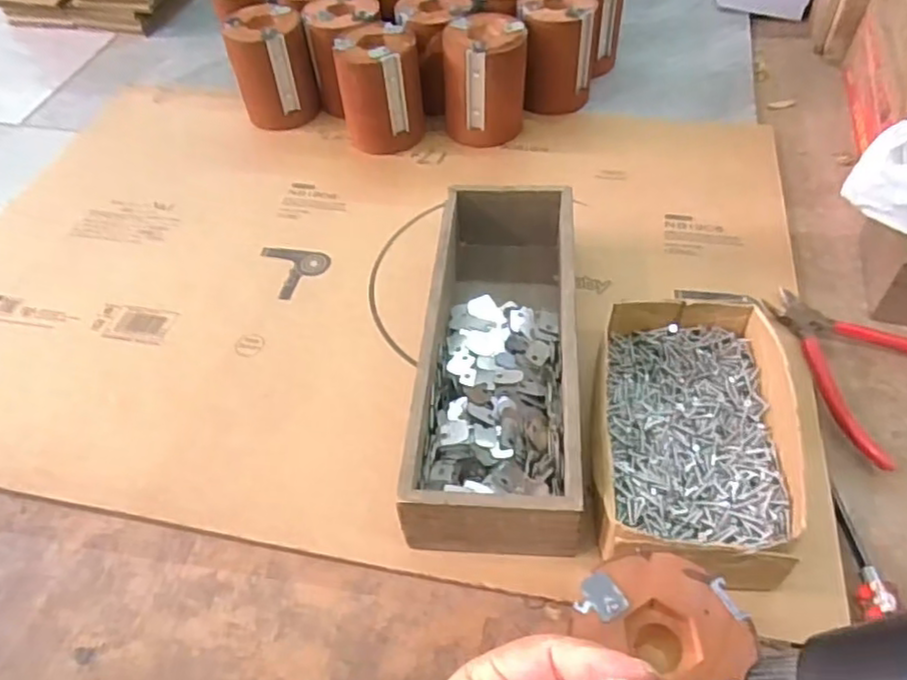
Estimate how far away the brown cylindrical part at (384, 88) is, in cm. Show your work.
Edge pixels: (372, 22), (391, 154)
Real size ≈ 13.2 cm
Size in the image = √((391 − 372)² + (154 − 22)²) = 133 px
Focal length ≈ 670 px
Depth = focal length × real size / size in the image = 670 × 13.2 / 133 = 66.5 cm
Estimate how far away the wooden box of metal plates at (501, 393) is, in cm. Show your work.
Edge pixels: (492, 186), (492, 553)
Real size ≈ 26.0 cm
Size in the image = 553 − 186 = 367 px
Depth = focal length × real size / size in the image = 670 × 26.0 / 367 = 47.5 cm
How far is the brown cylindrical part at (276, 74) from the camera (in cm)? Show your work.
Edge pixels: (256, 4), (286, 130)
Real size ≈ 13.6 cm
Size in the image = √((286 − 256)² + (130 − 4)²) = 130 px
Depth = focal length × real size / size in the image = 670 × 13.6 / 130 = 70.1 cm
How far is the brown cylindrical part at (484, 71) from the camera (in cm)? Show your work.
Edge pixels: (484, 12), (484, 147)
Real size ≈ 13.4 cm
Size in the image = 147 − 12 = 135 px
Depth = focal length × real size / size in the image = 670 × 13.4 / 135 = 66.5 cm
